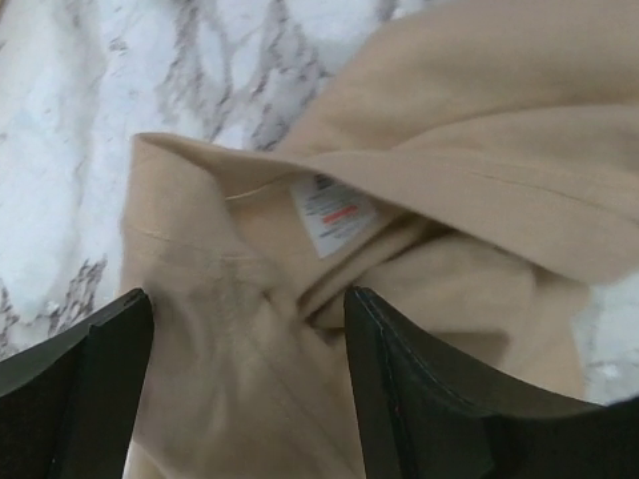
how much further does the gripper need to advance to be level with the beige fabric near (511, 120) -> Something like 5.0 centimeters.
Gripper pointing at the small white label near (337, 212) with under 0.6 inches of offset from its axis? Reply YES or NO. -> NO
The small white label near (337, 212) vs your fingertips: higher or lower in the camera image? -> The small white label near (337, 212) is higher in the camera image.
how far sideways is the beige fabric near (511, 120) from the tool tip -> Best guess: 8.3 centimeters to the right.
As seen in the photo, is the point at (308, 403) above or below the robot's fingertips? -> In the photo, the point at (308, 403) is below the robot's fingertips.
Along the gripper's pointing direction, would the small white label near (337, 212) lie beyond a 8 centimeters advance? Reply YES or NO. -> NO
